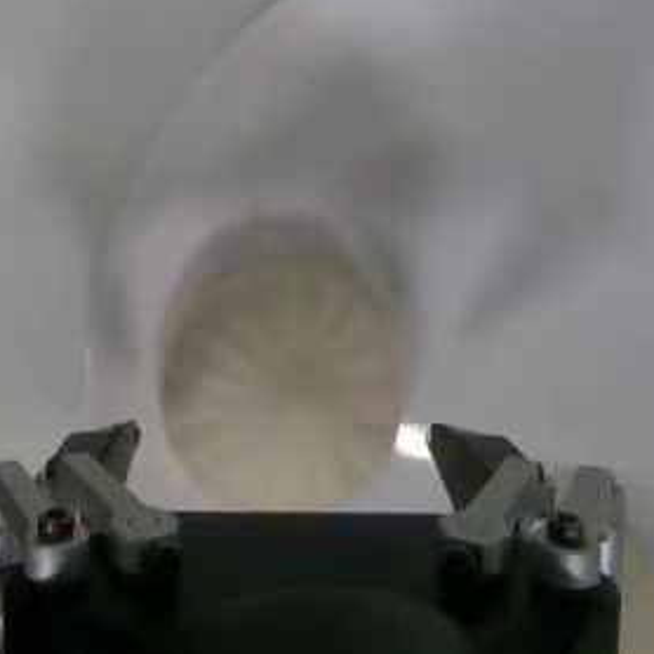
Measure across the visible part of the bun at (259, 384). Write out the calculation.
Physical size: about 7.2 cm
Edge pixels: (163, 384), (401, 384)
Apparent size = 401 - 163 = 238 px
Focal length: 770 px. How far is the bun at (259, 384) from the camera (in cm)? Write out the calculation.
Depth = focal length * physical size / apparent size = 770 * 7.2 / 238 = 23.3 cm
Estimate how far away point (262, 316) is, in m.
0.231
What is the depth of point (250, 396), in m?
0.226
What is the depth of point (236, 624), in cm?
13.1
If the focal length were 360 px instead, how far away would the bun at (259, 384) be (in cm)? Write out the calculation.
Depth = focal length * physical size / apparent size = 360 * 7.2 / 238 = 10.9 cm
